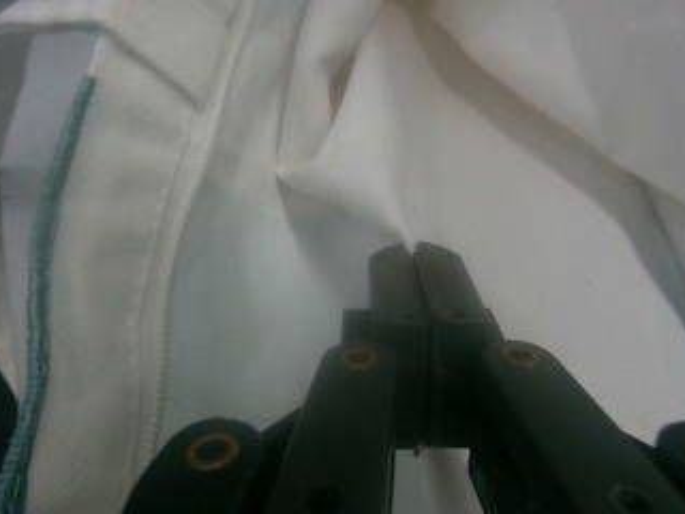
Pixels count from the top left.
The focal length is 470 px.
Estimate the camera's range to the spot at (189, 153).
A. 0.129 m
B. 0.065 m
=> A
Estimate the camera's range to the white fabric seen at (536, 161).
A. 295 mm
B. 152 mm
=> B
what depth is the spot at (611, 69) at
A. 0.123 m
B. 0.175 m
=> A
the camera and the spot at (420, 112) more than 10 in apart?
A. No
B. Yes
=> A
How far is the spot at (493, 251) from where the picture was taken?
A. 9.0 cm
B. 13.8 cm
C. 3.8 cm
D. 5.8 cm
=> B
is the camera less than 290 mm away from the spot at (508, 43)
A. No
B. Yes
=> B
